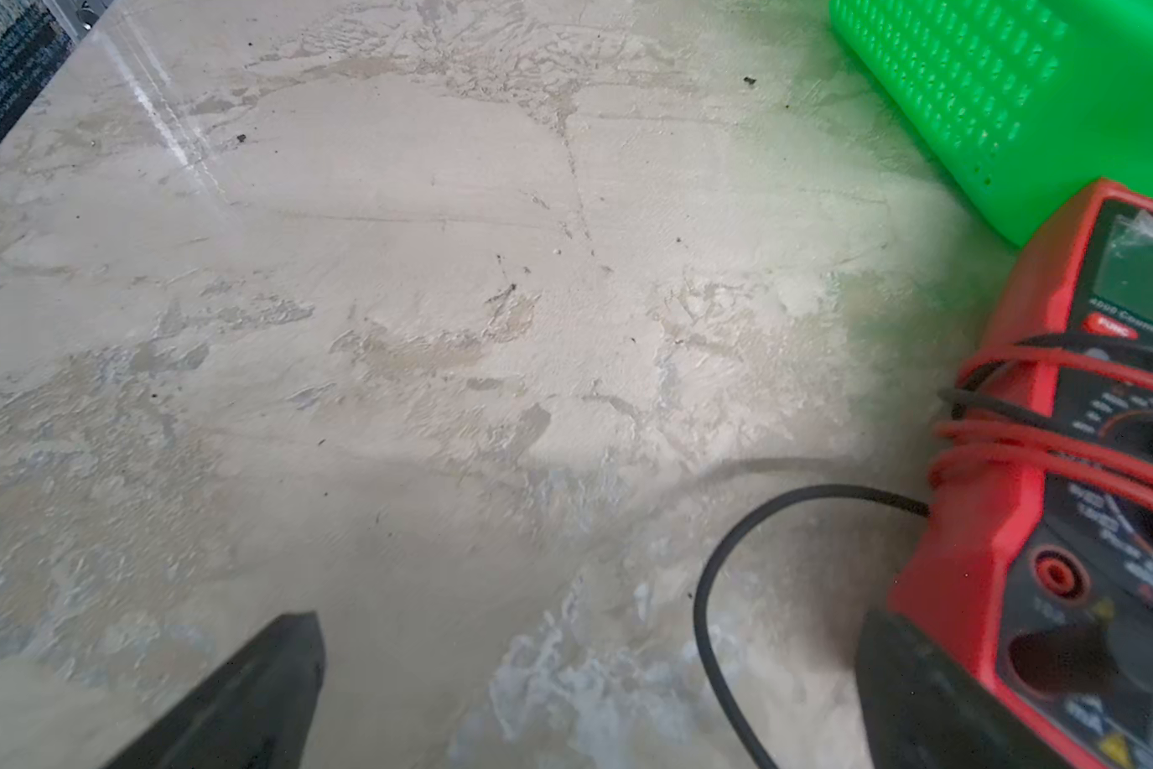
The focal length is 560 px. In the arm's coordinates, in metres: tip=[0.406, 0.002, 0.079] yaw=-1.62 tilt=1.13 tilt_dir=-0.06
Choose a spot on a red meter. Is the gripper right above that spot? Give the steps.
Red meter: pixel (1146, 582)
Where the gripper would land: (584, 687)
Error right in the image ~ 0.112 m
Error up in the image ~ 0.012 m
Image right, in the arm's axes = (cos(yaw), sin(yaw)) = (cos(-1.62), sin(-1.62)) = (-0.049, -0.999)
Image up, in the arm's axes = (-sin(yaw), cos(yaw)) = (0.999, -0.049)
Move = error right * image right + error up * image up = 0.112 * (-0.049, -0.999) + 0.012 * (0.999, -0.049) = (0.006, -0.112) m
New position = tip + move = (0.406, 0.002) + (0.006, -0.112) = (0.412, -0.110) m
Length of the move = sqrt(0.006**2 + (-0.112)**2) = 0.112 m
Lined up (within 0.02 m)? 0.112 >= 0.02, so no
